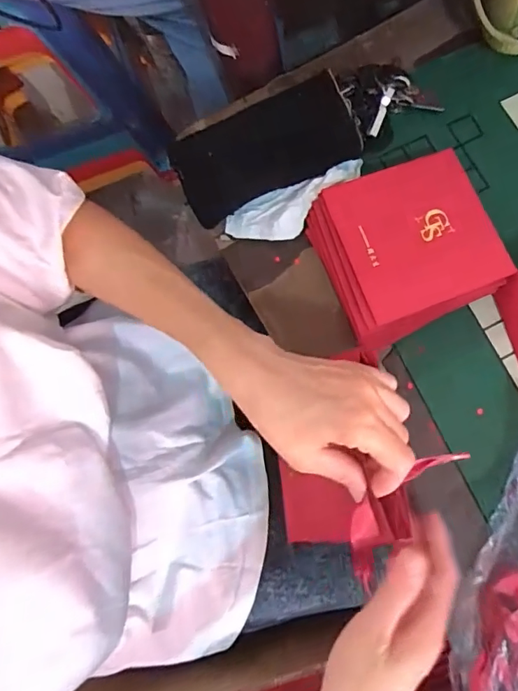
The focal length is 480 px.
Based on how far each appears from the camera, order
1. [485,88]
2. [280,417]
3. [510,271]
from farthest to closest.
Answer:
[485,88], [510,271], [280,417]

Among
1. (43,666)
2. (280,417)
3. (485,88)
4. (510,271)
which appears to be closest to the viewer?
(280,417)

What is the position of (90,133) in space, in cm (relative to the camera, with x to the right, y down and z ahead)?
(-28.1, -38.0, 84.9)

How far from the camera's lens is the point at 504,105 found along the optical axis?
1.462ft

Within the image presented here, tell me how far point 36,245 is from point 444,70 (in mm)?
434

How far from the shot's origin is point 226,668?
21.33 inches

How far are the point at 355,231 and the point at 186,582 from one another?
0.36 m

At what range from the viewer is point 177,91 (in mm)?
1097

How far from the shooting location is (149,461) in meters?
0.49

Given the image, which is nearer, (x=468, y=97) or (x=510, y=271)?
(x=510, y=271)

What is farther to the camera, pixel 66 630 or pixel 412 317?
pixel 412 317

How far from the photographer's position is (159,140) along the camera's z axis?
2.951 feet

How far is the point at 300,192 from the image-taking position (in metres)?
0.46

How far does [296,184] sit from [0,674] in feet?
1.34

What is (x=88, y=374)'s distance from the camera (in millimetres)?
401

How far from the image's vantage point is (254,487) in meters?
0.54

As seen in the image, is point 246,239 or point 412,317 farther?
point 246,239

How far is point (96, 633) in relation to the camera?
1.279ft

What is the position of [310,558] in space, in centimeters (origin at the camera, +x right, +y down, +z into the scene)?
(5.9, 19.9, 50.5)

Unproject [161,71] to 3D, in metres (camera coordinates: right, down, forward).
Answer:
(-0.214, -0.640, 1.069)

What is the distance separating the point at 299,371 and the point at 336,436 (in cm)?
4.9

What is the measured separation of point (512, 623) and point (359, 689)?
0.12m

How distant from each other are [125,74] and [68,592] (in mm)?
786
